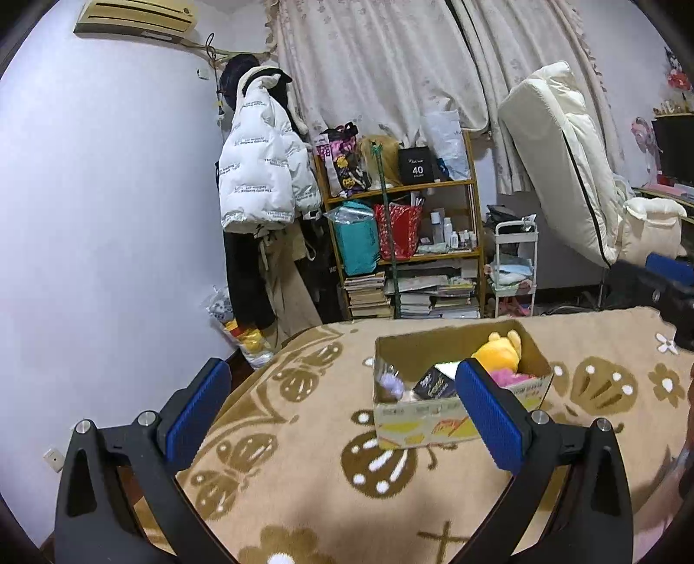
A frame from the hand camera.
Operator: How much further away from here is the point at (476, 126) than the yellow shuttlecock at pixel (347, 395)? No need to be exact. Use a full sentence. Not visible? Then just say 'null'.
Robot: null
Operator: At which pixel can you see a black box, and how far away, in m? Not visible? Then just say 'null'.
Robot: (436, 384), 0.32 m
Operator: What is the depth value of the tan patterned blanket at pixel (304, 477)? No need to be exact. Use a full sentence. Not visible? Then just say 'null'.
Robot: The range from the camera to the tan patterned blanket at pixel (304, 477) is 0.30 m.
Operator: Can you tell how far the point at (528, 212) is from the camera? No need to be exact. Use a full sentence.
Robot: From the viewpoint of this photo, the point at (528, 212) is 1.15 m away.
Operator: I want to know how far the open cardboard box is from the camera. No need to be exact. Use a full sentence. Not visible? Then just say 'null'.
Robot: The open cardboard box lies at roughly 0.29 m from the camera.
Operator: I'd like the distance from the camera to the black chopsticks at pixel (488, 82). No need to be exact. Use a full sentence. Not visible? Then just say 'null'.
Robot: null
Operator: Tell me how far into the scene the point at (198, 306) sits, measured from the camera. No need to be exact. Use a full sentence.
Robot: The camera sees the point at (198, 306) at a depth of 1.15 m.
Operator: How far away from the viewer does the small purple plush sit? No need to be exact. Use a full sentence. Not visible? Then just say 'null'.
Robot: Along the camera's viewing axis, the small purple plush is 0.34 m out.
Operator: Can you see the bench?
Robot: No.
